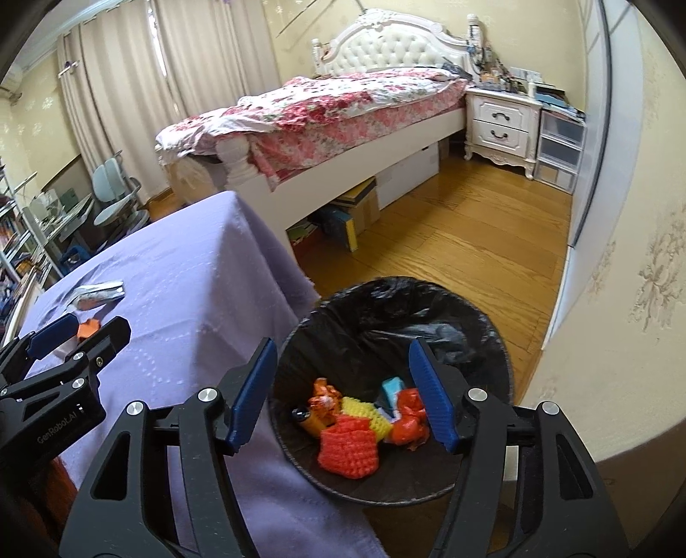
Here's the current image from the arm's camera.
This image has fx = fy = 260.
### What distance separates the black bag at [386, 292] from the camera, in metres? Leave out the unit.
0.338

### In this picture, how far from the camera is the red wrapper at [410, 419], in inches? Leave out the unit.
10.7

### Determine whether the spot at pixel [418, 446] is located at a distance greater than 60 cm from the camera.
No

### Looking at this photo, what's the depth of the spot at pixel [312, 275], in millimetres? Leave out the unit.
1063

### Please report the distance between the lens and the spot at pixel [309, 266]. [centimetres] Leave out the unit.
110.1

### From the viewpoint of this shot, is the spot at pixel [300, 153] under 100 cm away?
Yes

